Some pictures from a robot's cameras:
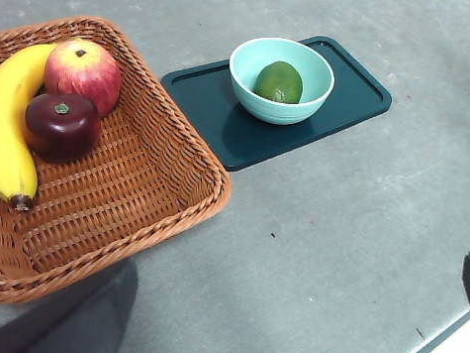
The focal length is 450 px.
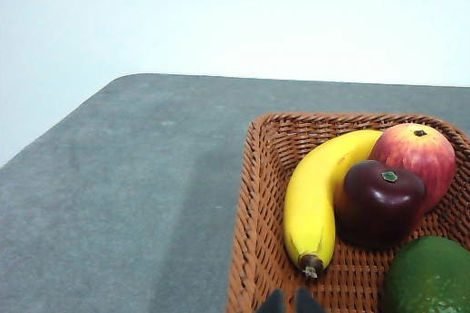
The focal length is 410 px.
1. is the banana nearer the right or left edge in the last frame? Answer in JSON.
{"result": "right"}
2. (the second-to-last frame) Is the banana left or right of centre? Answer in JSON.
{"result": "left"}
